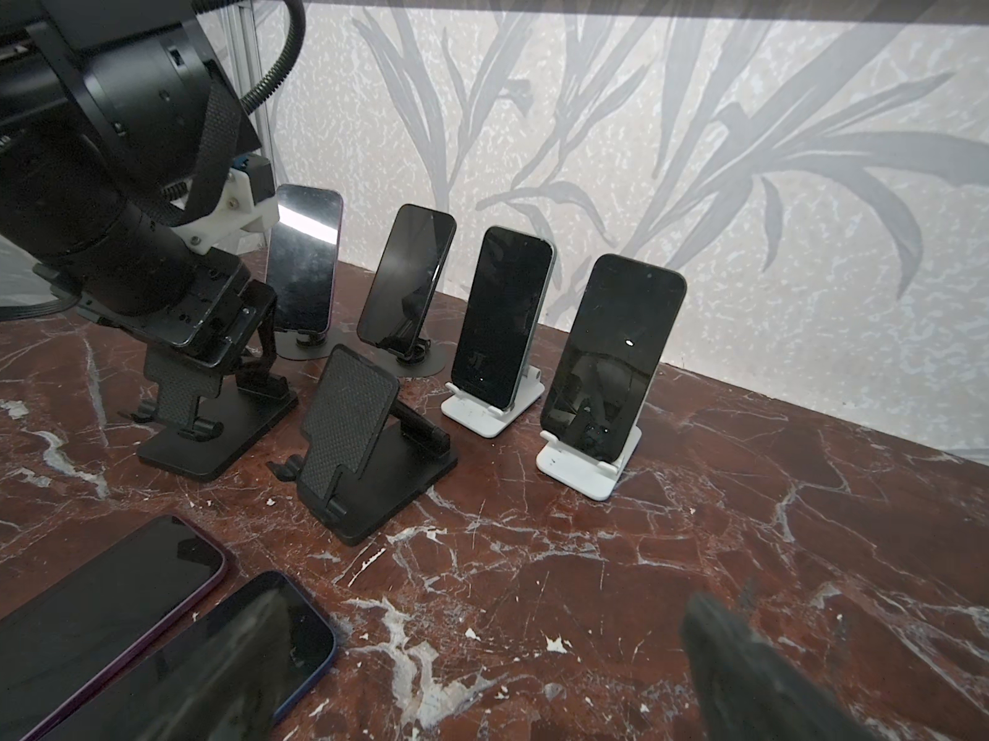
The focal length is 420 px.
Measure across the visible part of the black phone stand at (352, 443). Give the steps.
True size ≈ 10.2 cm
Endpoints: (311, 402), (410, 501)
Apparent size = sqrt((410 - 311)^2 + (501 - 402)^2) = 140 px
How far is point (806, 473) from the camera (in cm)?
39.4
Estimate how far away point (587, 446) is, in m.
0.342
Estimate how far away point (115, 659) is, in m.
0.214
